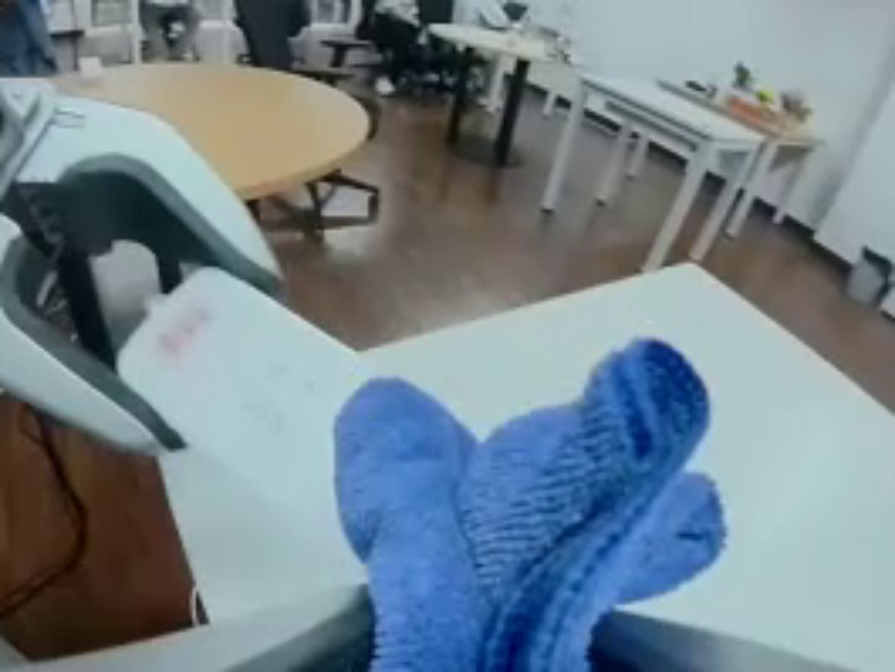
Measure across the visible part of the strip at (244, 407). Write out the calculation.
Real span ≈ 5.4 cm
Edges: (212, 459), (300, 319)
Span in pixels = √((300 - 212)² + (459 - 319)²) = 165 px
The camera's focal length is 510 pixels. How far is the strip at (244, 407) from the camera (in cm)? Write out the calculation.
Depth = focal length × real span / span in pixels = 510 × 5.4 / 165 = 16.7 cm
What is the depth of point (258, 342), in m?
0.164
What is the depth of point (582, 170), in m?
3.509
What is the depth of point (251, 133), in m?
0.909
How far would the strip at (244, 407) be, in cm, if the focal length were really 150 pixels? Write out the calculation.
Depth = focal length × real span / span in pixels = 150 × 5.4 / 165 = 4.9 cm
